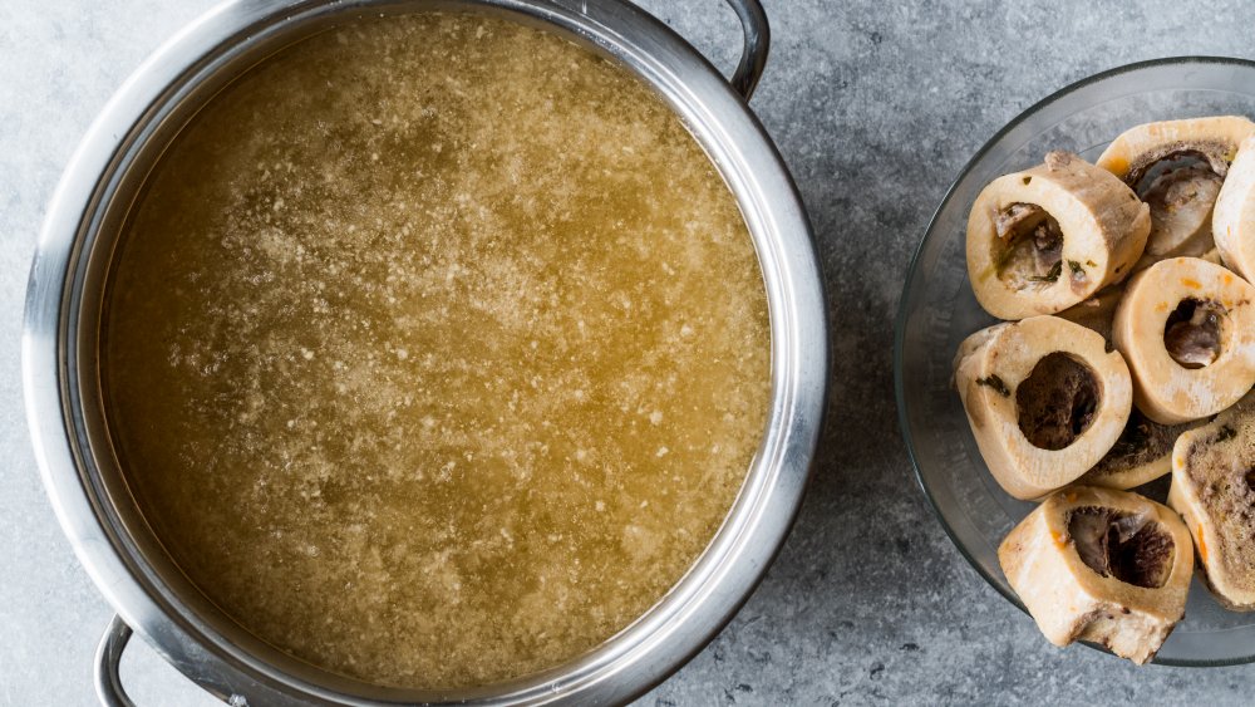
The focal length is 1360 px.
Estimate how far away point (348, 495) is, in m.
0.442
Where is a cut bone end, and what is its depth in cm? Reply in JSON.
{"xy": [1101, 569], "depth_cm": 43.2}
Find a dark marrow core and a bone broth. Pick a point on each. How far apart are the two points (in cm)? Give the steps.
Dark marrow core: pixel (1122, 545), depth ≈ 44.2 cm
Bone broth: pixel (433, 350), depth ≈ 43.9 cm
Difference in the image plane ≈ 23.3 cm
Depth difference = 44.2 - 43.9 = 0.3 cm
Distance = sqrt(difference in the image plane^2 + depth difference^2) = sqrt(23.3^2 + 0.3^2) = 23.3 cm
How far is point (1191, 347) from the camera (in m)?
0.440
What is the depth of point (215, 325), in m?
0.443
